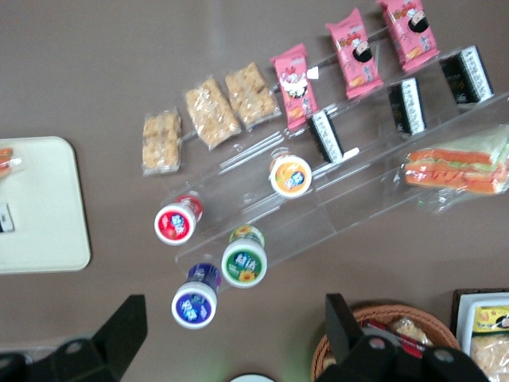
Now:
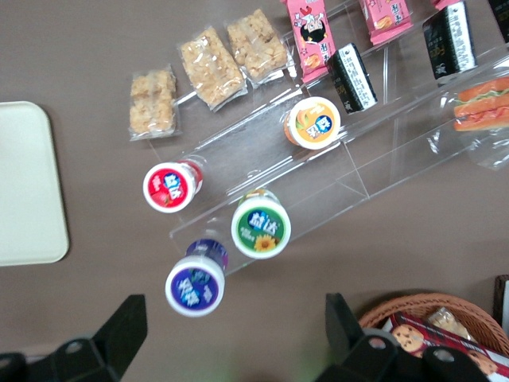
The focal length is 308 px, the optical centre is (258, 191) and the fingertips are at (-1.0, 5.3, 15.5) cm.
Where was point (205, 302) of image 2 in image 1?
[201, 317]
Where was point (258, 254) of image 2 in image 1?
[242, 283]
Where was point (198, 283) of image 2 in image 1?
[196, 304]
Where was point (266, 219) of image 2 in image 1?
[248, 258]
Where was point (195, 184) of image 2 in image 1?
[195, 219]
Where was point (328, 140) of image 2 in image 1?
[302, 190]
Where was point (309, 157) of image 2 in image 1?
[288, 201]
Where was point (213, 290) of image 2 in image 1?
[207, 309]
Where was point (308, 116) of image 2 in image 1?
[285, 172]
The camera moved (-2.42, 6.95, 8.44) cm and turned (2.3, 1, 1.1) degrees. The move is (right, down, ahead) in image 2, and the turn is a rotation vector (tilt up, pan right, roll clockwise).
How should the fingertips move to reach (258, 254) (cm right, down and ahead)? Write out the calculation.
Same point in image 1: (242, 283)
Lens distortion: small
Without the rotation = (242, 283) rotated by (-2.3, -1, -1.1) degrees = (238, 297)
Disparity in y = 297 - 254 = 43 px
Pixels from centre = 297 - 191 = 106 px
Depth = (focal length * move down - pixels from centre * move ahead) / disparity = (308 * 6.95 - 106 * 8.44) / 43 = (2140.6 - 894.64) / 43 = 1245.96 / 43 = 29.0 cm
Right of the camera = (x - centre x) * depth / focal length = (258 - 258) * 29.0 / 308 = 0.0 cm
Down from the camera = (y - centre y) * depth / focal length = (254 - 191) * 29.0 / 308 = 5.9 cm
Offset = (right, down, depth) - fingertips = (0.0, 5.9, 29.0) - (-1.0, 5.3, 15.5) = (1.0, 0.6, 13.5) cm
Between the fingers? no
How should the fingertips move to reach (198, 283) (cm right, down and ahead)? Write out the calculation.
Same point in image 1: (196, 304)
Lens distortion: small
Without the rotation = (196, 304) rotated by (-2.3, -1, -1.1) degrees = (192, 320)
Disparity in y = 320 - 283 = 37 px
Pixels from centre = 320 - 191 = 129 px
Depth = (focal length * move down - pixels from centre * move ahead) / disparity = (308 * 6.95 - 129 * 8.44) / 37 = (2140.6 - 1088.76) / 37 = 1051.84 / 37 = 28.4 cm
Right of the camera = (x - centre x) * depth / focal length = (198 - 258) * 28.4 / 308 = -5.5 cm
Down from the camera = (y - centre y) * depth / focal length = (283 - 191) * 28.4 / 308 = 8.5 cm
Offset = (right, down, depth) - fingertips = (-5.5, 8.5, 28.4) - (-1.0, 5.3, 15.5) = (-4.5, 3.2, 12.9) cm
Between the fingers? no
